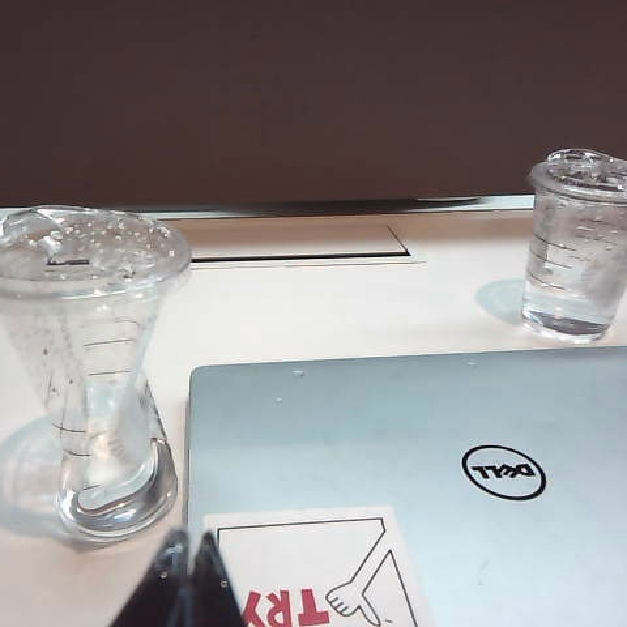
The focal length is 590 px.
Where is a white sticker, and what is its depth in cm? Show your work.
Pixel: (312, 575)
Edges: (225, 566), (410, 566)
Span in pixels = 410 - 225 = 185 px
True span ≈ 8.1 cm
Depth = focal length · true span / span in pixels = 590 · 8.1 / 185 = 25.8 cm
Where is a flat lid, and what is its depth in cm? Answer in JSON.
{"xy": [77, 250], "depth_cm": 24.2}
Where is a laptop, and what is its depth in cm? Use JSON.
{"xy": [436, 457], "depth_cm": 32.0}
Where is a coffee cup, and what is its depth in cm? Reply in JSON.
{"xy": [77, 372], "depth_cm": 24.2}
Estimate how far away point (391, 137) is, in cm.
69.2
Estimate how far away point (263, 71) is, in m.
0.645
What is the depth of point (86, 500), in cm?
29.0
